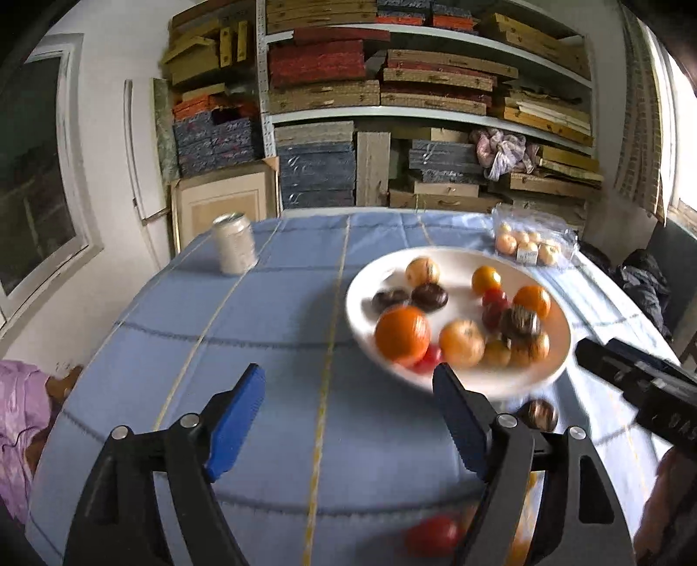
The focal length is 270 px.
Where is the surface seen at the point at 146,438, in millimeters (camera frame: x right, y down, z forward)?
(-67, 47, 59)

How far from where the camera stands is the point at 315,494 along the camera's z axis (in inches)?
5.92

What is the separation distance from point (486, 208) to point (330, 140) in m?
0.885

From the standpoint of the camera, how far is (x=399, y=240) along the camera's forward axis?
488 millimetres

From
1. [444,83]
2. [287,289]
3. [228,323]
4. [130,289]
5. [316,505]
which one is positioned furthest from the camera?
[130,289]

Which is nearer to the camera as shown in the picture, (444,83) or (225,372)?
(225,372)

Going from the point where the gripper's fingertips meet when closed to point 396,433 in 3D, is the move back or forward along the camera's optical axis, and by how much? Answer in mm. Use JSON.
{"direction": "forward", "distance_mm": 59}

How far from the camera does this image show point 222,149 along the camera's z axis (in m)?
1.204

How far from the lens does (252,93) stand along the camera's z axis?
122.7 cm

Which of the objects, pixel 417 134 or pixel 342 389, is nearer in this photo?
pixel 342 389

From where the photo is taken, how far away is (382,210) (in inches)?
51.53

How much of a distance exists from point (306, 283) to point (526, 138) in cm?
150.0

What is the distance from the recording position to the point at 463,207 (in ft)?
4.132

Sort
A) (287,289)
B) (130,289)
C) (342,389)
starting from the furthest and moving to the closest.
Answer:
(130,289) > (287,289) > (342,389)

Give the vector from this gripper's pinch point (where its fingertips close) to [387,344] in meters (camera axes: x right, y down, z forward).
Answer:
(0.029, 0.002, 0.072)

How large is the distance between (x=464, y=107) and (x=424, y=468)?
140.7 centimetres

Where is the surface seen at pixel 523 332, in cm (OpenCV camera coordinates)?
(15.3, 3.2, 19.9)

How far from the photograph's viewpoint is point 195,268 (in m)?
0.429

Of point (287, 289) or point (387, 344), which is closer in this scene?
point (387, 344)

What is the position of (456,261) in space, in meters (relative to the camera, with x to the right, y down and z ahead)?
(0.154, -0.051, 0.365)

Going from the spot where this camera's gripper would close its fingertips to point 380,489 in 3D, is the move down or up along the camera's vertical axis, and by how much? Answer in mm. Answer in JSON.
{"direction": "down", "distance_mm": 102}

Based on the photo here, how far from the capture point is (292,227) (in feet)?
1.860

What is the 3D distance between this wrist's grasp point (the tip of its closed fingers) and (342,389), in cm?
10.9

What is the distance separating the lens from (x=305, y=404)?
0.216 m

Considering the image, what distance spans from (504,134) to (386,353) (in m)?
1.466

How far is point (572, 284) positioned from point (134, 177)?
1710 millimetres
